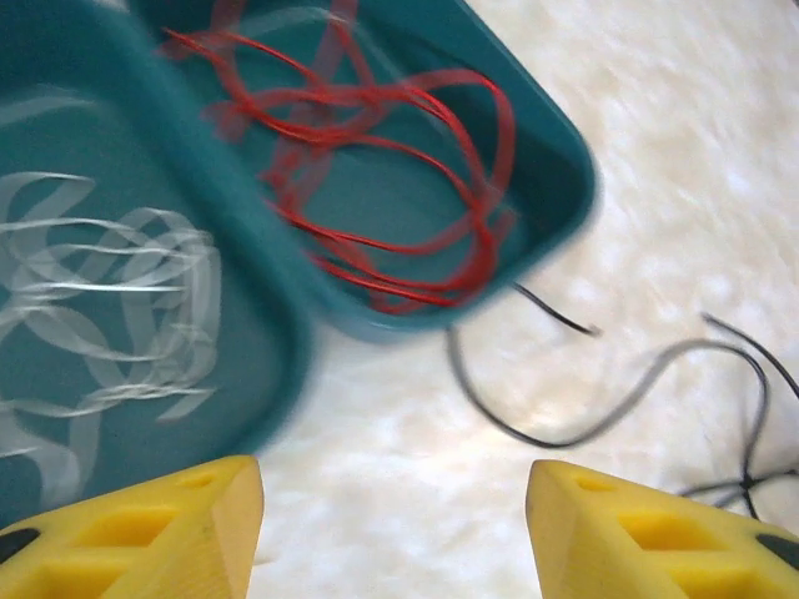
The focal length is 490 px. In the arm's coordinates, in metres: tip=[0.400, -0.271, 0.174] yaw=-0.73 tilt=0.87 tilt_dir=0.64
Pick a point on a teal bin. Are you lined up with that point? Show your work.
Teal bin: pixel (156, 327)
Where the gripper would land if lowered straight down: (319, 496)
Gap right in the image ≈ -0.084 m
Gap up in the image ≈ 0.074 m
Image right, in the arm's axes = (cos(yaw), sin(yaw)) = (cos(-0.73), sin(-0.73)) = (0.745, -0.667)
Image up, in the arm's axes = (-sin(yaw), cos(yaw)) = (0.667, 0.745)
Move = gap right · image right + gap up · image up = -0.084 · (0.745, -0.667) + 0.074 · (0.667, 0.745) = (-0.013, 0.111) m
New position = tip + move = (0.400, -0.271) + (-0.013, 0.111) = (0.387, -0.160) m
Distance to move = √((-0.013)² + 0.111²) = 0.112 m
Lined up (within 0.02 m)? 0.112 ≥ 0.02, so no
